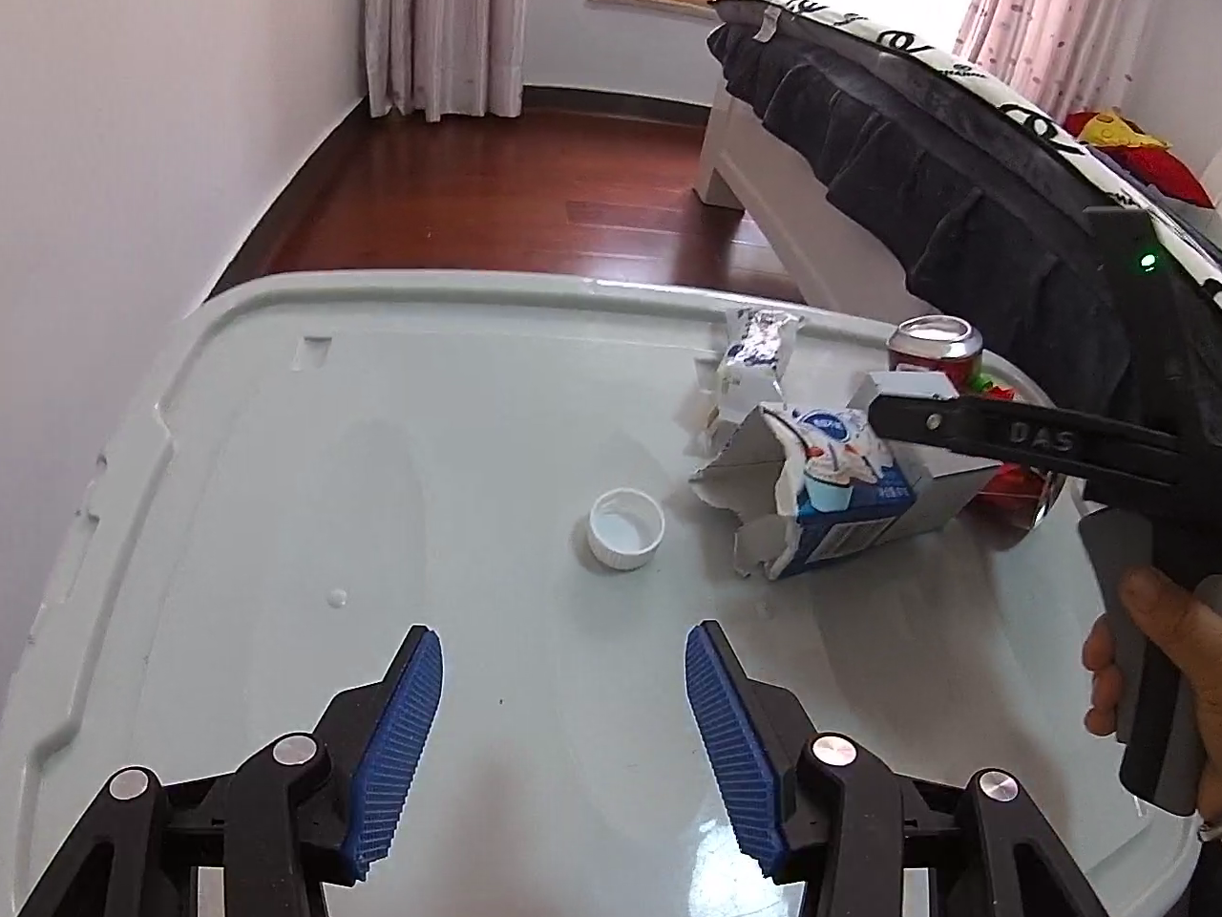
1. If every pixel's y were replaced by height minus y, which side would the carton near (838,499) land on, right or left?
right
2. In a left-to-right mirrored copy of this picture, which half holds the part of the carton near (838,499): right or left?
left
